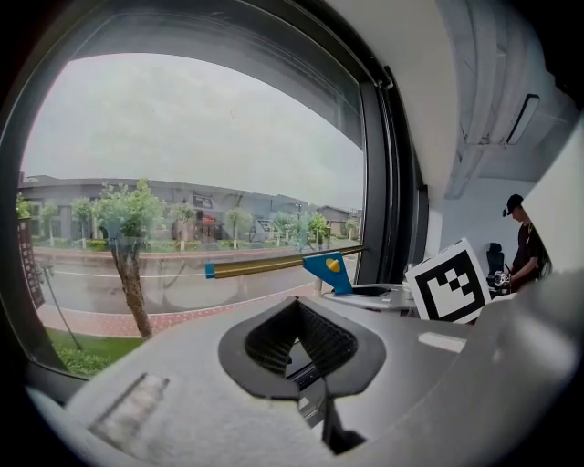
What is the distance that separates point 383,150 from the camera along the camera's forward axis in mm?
297

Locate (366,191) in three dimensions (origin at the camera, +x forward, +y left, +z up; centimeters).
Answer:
(33.9, -19.5, 10.5)

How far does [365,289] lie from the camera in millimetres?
195

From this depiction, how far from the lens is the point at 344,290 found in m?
0.188

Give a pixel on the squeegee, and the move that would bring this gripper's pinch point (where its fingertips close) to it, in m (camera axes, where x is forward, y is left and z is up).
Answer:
(326,270), offset (0.088, -0.040, -0.006)

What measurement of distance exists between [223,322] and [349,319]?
0.237ft

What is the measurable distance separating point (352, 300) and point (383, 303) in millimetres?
37

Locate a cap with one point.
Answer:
[515,201]

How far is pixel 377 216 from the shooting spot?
1.051 feet

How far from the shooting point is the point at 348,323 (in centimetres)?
6.4

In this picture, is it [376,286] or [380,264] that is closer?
[376,286]

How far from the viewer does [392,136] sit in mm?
280

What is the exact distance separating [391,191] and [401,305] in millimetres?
291

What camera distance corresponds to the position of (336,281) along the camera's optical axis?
0.192 meters

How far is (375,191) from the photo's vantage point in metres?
0.322

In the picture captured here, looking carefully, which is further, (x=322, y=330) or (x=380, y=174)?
(x=380, y=174)

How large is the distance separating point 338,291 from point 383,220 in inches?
9.16

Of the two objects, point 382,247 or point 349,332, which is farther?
point 382,247

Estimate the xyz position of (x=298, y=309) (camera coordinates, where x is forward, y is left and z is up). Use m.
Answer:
(0.096, -0.004, -0.060)
